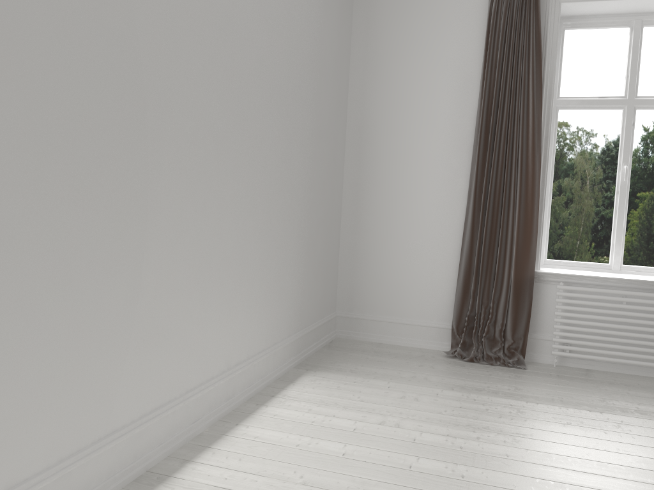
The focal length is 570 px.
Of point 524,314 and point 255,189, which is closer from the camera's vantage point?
point 255,189

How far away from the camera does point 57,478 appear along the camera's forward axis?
1745 millimetres

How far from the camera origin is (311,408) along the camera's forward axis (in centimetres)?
296

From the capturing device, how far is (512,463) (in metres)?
2.43

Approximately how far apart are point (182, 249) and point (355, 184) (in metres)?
2.39

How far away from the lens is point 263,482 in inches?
84.4

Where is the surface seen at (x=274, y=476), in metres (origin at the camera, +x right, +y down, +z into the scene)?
(-0.20, 0.90, 2.19)

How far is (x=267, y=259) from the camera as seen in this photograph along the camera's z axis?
3217mm

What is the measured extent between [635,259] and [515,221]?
40.6 inches

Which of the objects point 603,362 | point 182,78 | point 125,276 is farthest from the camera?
point 603,362

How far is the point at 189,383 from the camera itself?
8.15 feet

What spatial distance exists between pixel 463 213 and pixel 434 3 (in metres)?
1.61

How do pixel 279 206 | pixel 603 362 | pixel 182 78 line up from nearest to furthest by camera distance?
pixel 182 78
pixel 279 206
pixel 603 362

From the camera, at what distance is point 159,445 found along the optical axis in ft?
7.47

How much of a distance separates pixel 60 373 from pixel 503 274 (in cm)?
318

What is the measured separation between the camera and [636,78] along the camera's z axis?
420 centimetres

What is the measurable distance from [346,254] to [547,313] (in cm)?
158

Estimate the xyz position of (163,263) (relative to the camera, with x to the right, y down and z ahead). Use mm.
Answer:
(-643, 72, 2230)

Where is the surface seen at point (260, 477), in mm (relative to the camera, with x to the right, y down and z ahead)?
(-254, 895, 2178)

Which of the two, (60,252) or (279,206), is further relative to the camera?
(279,206)

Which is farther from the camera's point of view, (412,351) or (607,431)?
(412,351)

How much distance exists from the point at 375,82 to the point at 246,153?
1.96 m

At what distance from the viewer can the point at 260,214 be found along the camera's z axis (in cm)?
307
